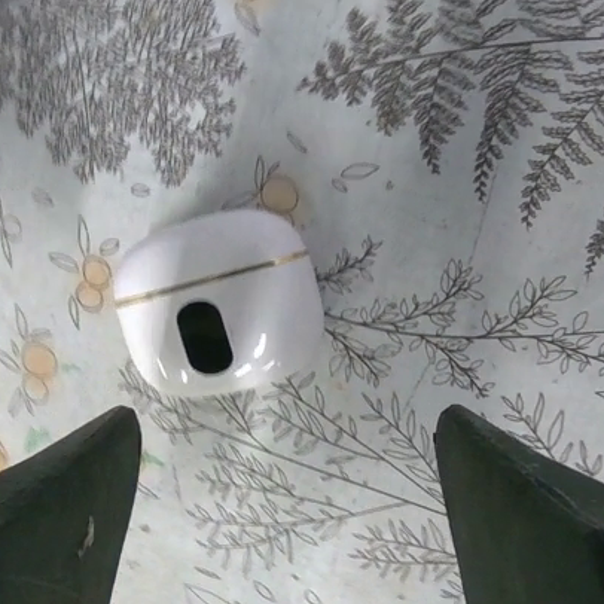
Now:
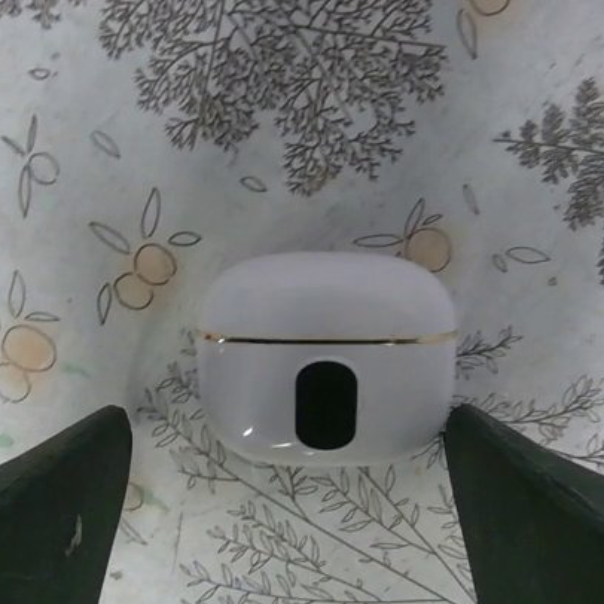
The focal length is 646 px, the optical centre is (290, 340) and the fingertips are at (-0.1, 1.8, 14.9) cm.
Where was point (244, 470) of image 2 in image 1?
[206, 418]
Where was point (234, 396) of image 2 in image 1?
[143, 346]
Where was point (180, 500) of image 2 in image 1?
[169, 454]
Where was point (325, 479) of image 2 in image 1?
[268, 411]
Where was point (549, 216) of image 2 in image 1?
[365, 132]
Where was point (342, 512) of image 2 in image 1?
[292, 437]
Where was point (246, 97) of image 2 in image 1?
[115, 128]
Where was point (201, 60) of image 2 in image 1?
[80, 115]
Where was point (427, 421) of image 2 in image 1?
[301, 331]
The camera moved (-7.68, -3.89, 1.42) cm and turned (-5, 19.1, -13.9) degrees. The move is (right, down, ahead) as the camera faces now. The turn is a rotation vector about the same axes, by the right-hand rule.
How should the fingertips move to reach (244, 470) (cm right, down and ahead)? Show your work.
Same point in image 1: (206, 418)
Lens distortion: small
Corrected for the turn = (206, 418) rotated by (5, -19.1, 13.9) degrees = (-41, 314)
Shift in x = -41 - 244 = -285 px
Pixels from centre = -41 - 290 = -331 px
Depth = (focal length × move right - pixels from centre × move ahead) / shift = (646 × (-7.68) - (-331) × 1.42) / (-285) = (-4961.28 - (-470.02)) / (-285) = -4491.26 / (-285) = 15.8 cm
Right of the camera = (x - centre x) × depth / focal length = (244 - 290) × 15.8 / 646 = -1.1 cm
Down from the camera = (y - centre y) × depth / focal length = (470 - 340) × 15.8 / 646 = 3.2 cm
Offset = (right, down, depth) - fingertips = (-1.1, 3.2, 15.8) - (-0.1, 1.8, 14.9) = (-1.0, 1.4, 0.9) cm
Between the fingers? maybe
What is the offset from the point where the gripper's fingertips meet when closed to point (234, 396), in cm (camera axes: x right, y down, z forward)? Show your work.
Same point in image 1: (143, 346)
Lens distortion: small
Corrected for the turn = (143, 346) rotated by (5, -19.1, 13.9) degrees = (-101, 216)
Shift in x = -101 - 234 = -335 px
Pixels from centre = -101 - 290 = -391 px
Depth = (focal length × move right - pixels from centre × move ahead) / shift = (646 × (-7.68) - (-391) × 1.42) / (-335) = (-4961.28 - (-555.22)) / (-335) = -4406.06 / (-335) = 13.2 cm
Right of the camera = (x - centre x) × depth / focal length = (234 - 290) × 13.2 / 646 = -1.1 cm
Down from the camera = (y - centre y) × depth / focal length = (396 - 340) × 13.2 / 646 = 1.1 cm
Offset = (right, down, depth) - fingertips = (-1.1, 1.1, 13.2) - (-0.1, 1.8, 14.9) = (-1.0, -0.7, -1.7) cm
Between the fingers? no
